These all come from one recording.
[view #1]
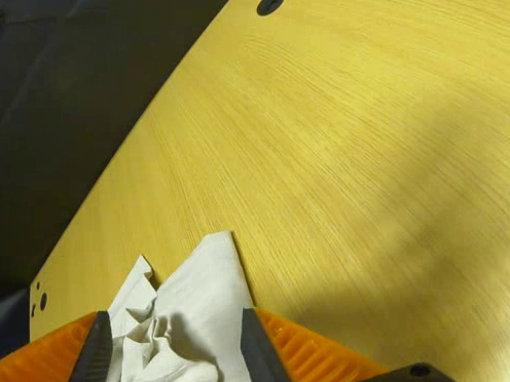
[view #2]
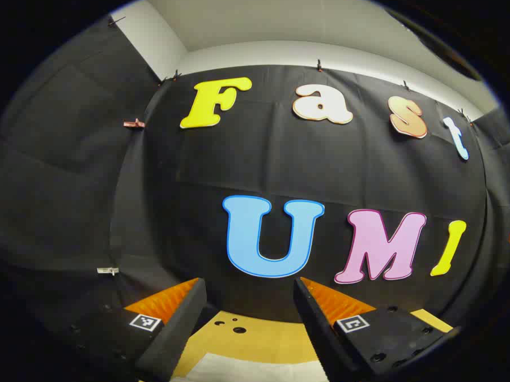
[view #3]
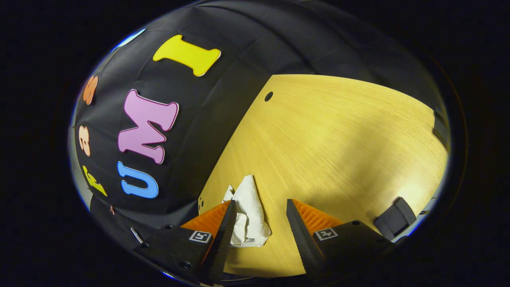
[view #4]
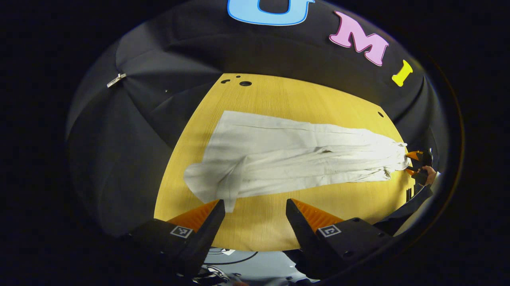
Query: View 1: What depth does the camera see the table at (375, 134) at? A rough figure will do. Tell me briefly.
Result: It's roughly 25 centimeters from the lens.
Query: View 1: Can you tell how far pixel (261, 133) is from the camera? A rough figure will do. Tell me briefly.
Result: 35 centimeters, roughly.
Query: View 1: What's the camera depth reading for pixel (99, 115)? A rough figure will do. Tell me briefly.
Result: Maybe 50 centimeters.
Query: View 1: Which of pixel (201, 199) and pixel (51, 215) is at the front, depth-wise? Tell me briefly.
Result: It's pixel (201, 199).
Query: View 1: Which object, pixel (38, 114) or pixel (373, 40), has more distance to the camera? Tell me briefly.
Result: My answer is pixel (38, 114).
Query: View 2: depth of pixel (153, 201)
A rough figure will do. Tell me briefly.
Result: 69 centimeters.
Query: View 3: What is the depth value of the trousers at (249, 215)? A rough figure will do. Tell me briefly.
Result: The depth is 27 centimeters.
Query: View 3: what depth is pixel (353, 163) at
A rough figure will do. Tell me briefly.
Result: About 16 centimeters from the camera.
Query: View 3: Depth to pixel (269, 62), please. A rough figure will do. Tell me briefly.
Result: Roughly 52 centimeters.
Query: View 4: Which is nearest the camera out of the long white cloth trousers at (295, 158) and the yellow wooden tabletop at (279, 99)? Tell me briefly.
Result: The nearer one is the long white cloth trousers.
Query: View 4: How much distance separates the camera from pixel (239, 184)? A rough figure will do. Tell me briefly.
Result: 24 centimeters, roughly.
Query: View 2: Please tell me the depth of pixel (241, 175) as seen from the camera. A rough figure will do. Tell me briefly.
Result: Its depth is about 64 centimeters.
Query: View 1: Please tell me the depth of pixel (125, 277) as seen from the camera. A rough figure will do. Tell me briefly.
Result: The camera is 43 centimeters from pixel (125, 277).
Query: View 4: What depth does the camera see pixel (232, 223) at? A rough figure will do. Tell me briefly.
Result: The depth is 19 centimeters.
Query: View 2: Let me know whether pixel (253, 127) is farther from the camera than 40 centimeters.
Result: yes
